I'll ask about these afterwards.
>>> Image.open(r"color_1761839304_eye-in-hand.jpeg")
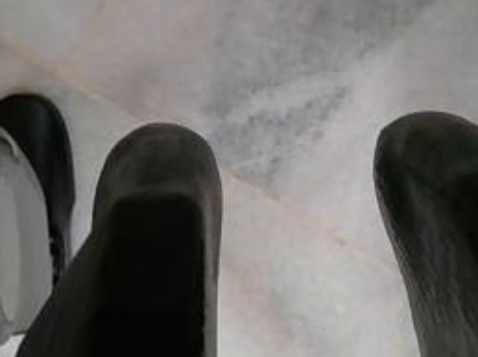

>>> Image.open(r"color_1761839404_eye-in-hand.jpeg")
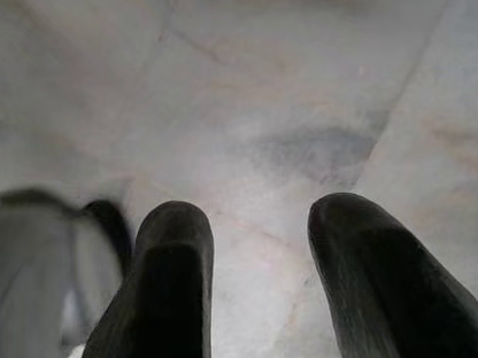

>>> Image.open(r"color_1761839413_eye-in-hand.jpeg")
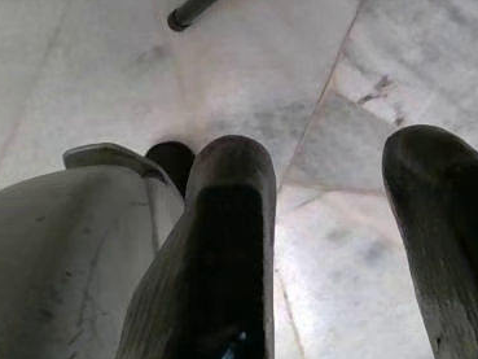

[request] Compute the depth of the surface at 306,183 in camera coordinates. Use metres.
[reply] 0.632
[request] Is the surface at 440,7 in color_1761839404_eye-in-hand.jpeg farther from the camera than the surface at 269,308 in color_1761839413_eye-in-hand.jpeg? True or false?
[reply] True.
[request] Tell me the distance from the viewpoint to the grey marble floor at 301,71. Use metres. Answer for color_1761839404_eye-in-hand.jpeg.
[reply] 0.638
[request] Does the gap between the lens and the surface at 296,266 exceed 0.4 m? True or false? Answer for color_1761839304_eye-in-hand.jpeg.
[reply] True.
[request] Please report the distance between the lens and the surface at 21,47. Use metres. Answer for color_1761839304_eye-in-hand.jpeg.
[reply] 0.608
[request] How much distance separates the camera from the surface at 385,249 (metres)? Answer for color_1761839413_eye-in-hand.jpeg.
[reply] 0.638
